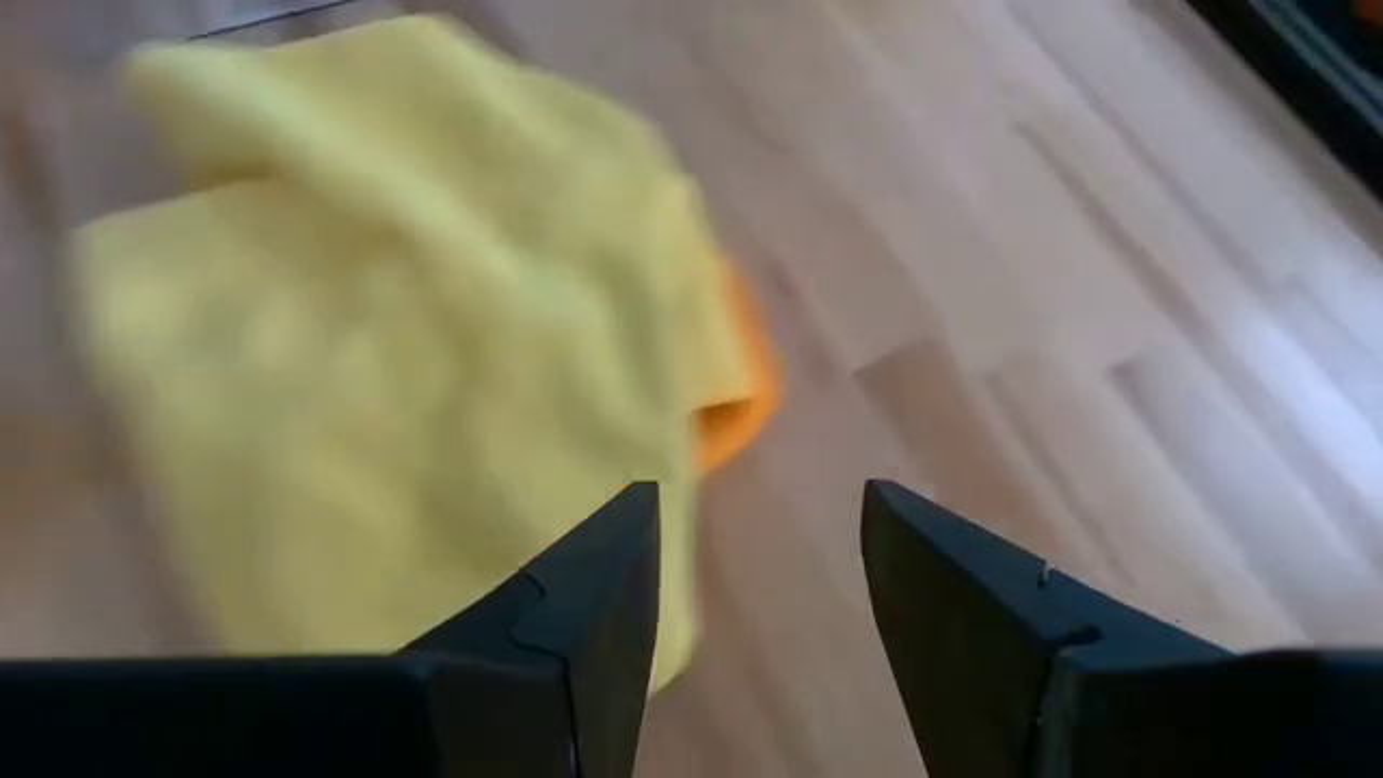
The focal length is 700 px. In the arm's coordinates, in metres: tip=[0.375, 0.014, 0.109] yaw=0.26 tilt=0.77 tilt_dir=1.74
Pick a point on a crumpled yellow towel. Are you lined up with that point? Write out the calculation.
Crumpled yellow towel: pixel (392, 325)
Going straight down, the gripper lands at: (706, 601)
Offset right in the image ≈ -0.086 m
Offset up in the image ≈ 0.060 m
Image right, in the arm's axes = (cos(yaw), sin(yaw)) = (cos(0.26), sin(0.26)) = (0.966, 0.257)
Image up, in the arm's axes = (-sin(yaw), cos(yaw)) = (-0.257, 0.966)
Move = offset right * image right + offset up * image up = -0.086 * (0.966, 0.257) + 0.060 * (-0.257, 0.966) = (-0.098, 0.036) m
Goal = tip + move = (0.375, 0.014) + (-0.098, 0.036) = (0.277, 0.050) m
Length of the move = sqrt((-0.098)^2 + 0.036^2) = 0.104 m
Lined up (within 0.02 m)? 0.104 >= 0.02, so no
